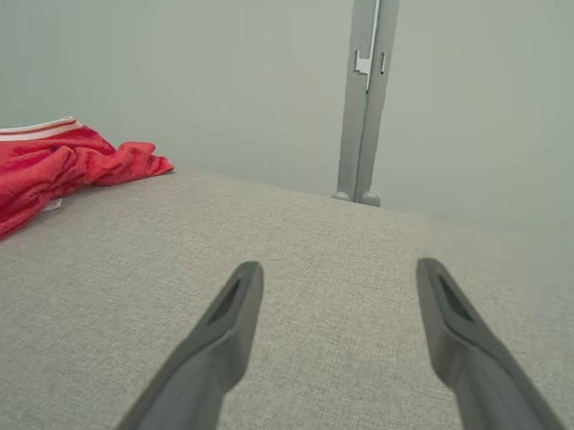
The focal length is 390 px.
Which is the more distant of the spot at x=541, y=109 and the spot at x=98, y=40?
the spot at x=98, y=40
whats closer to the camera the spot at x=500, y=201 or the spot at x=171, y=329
the spot at x=171, y=329
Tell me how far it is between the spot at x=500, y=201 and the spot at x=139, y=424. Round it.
0.76 m
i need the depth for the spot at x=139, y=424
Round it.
0.06 m
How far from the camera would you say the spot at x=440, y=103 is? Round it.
0.65 m
